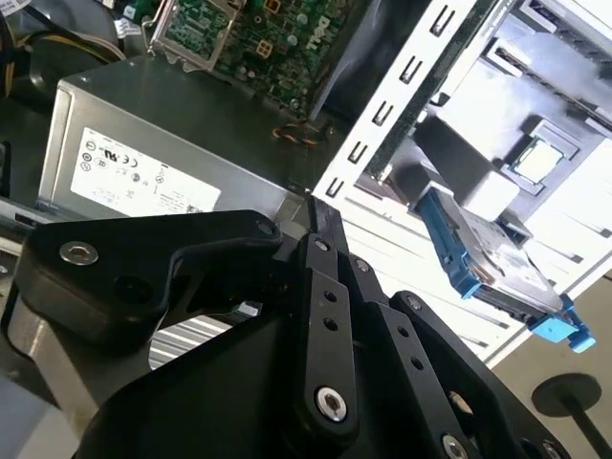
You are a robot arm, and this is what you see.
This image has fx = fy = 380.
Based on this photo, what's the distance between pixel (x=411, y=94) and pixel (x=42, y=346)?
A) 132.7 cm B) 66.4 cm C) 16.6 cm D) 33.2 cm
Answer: C
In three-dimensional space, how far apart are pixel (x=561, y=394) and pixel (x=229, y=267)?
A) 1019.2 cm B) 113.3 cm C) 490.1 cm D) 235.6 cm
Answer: D
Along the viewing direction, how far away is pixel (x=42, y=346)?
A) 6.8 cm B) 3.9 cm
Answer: A
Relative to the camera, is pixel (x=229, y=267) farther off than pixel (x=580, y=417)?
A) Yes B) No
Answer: B
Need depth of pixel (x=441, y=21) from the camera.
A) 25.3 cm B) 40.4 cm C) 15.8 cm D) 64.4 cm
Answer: C
